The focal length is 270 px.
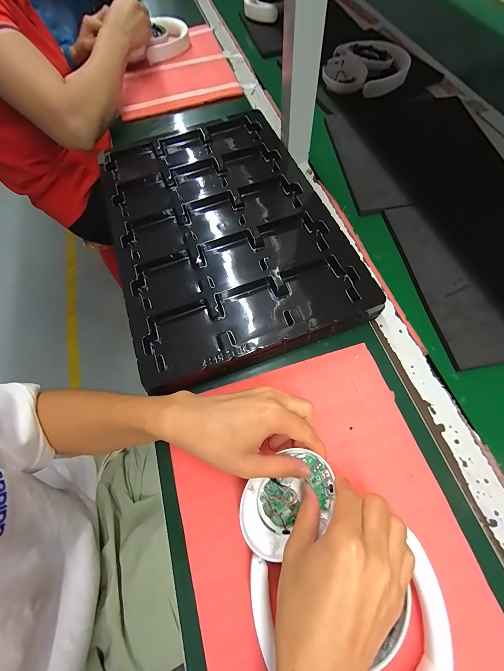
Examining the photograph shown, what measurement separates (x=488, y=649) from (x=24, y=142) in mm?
1025

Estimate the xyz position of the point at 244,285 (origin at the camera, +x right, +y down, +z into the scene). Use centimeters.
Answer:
(-0.9, -6.4, 35.7)

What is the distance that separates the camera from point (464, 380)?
317 mm

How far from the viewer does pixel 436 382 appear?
318 mm

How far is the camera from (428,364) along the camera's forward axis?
0.33 metres

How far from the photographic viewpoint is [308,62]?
14.50 inches

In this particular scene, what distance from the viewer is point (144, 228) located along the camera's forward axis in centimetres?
42.7

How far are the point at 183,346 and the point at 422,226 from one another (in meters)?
0.40

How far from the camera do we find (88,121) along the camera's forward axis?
54.2 centimetres

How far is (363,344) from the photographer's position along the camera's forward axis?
0.34m

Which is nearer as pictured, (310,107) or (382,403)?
(382,403)

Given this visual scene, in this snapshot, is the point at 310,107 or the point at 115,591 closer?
the point at 115,591

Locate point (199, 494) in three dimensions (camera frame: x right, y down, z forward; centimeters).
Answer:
(-5.5, 16.7, 28.4)

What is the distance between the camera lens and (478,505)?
0.26 meters

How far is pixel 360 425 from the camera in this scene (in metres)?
0.30

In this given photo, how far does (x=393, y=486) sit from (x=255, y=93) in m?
0.77

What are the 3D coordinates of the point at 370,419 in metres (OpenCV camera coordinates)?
(0.132, 0.094, 0.299)

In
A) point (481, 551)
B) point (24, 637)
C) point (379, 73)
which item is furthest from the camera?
point (379, 73)

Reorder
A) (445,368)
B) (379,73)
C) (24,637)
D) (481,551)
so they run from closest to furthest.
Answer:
(24,637), (481,551), (445,368), (379,73)

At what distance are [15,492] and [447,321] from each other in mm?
510

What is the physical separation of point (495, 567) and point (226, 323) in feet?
1.17

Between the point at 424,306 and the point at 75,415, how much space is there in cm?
44.2

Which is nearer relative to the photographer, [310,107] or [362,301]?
[362,301]
